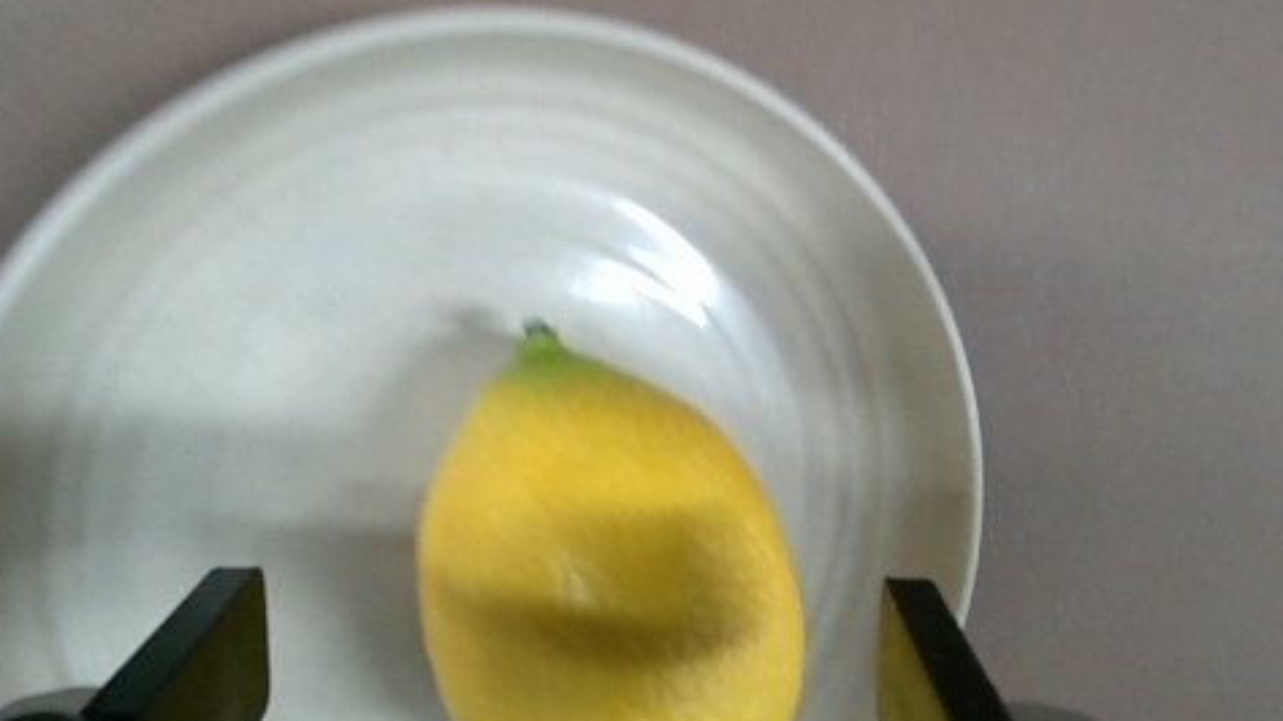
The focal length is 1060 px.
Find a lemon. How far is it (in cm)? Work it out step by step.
Pixel: (611, 613)
Endpoints: (422, 520), (793, 717)
Size in the image = √((793 - 422)² + (717 - 520)²) = 420 px
Actual size ≈ 6.8 cm
Distance = focal length × actual size / size in the image = 1060 × 6.8 / 420 = 17.2 cm
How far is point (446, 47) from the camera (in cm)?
19.0
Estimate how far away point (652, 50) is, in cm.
19.9
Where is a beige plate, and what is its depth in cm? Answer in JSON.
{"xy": [172, 326], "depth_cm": 18.6}
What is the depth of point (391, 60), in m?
0.188
